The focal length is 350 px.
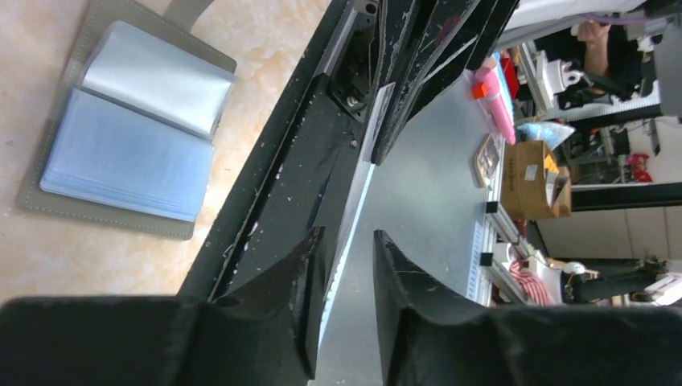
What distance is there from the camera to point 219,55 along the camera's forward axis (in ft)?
0.94

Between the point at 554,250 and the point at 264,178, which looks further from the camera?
the point at 554,250

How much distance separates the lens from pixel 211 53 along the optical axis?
0.28 metres

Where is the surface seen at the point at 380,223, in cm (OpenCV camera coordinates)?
(4.6, 4.1, 46.7)

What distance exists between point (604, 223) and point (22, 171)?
17.375ft

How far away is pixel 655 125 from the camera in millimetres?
4454

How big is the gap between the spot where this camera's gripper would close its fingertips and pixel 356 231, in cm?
27.8

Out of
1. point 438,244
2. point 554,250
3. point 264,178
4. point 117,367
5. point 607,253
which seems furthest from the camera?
point 554,250

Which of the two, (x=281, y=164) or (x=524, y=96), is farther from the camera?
(x=524, y=96)

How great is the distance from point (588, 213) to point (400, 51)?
16.929 feet

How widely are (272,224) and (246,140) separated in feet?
0.27

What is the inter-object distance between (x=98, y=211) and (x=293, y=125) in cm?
20.3

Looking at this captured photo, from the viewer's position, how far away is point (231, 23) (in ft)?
1.06

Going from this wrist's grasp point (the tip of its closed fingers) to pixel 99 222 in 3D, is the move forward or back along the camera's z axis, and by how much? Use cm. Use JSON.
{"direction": "forward", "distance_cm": 7.6}

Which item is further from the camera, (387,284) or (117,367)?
(387,284)

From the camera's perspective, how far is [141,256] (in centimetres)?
24.6

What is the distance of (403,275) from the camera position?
0.09 m

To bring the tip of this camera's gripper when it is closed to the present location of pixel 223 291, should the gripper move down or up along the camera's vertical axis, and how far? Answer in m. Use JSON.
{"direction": "down", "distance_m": 0.064}

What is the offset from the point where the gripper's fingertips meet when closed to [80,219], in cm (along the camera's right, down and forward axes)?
(-16.9, -0.2, 6.9)

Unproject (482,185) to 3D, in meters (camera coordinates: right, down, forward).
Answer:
(0.297, -0.017, 0.757)

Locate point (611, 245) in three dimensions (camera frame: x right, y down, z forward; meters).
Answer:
(3.314, 0.657, 4.297)

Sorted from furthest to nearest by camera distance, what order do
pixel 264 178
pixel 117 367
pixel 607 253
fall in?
pixel 607 253 > pixel 264 178 > pixel 117 367

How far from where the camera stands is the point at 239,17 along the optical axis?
33.1cm

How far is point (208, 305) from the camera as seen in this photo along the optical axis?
1.58 inches

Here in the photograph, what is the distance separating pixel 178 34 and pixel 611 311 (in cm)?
32.8

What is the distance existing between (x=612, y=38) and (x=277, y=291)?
1509 millimetres

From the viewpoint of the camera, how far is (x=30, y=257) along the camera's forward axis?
20.1 centimetres
